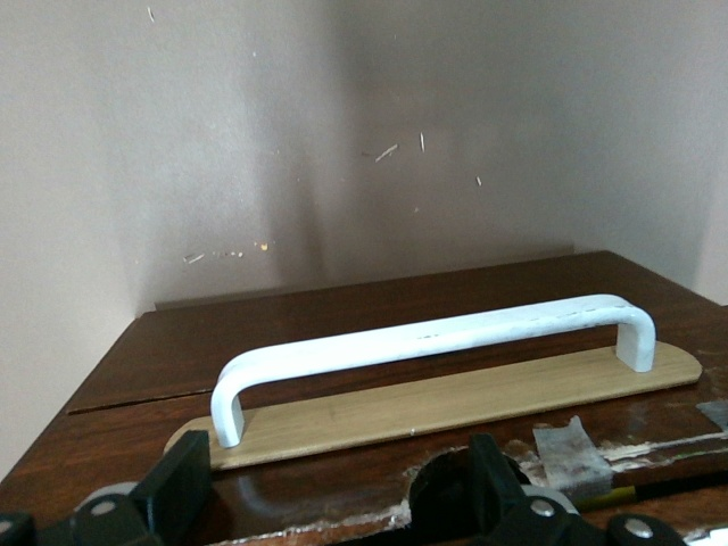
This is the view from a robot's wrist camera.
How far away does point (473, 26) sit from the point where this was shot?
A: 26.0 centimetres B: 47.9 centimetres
A
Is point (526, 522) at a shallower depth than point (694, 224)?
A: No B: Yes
B
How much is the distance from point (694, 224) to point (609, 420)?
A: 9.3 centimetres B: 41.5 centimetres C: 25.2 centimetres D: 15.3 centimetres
C
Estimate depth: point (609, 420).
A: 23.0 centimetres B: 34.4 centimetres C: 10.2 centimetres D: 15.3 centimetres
D
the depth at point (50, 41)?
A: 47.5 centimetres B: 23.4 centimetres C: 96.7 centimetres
B
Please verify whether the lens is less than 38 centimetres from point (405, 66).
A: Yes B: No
A
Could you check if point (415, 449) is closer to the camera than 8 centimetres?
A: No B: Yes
A
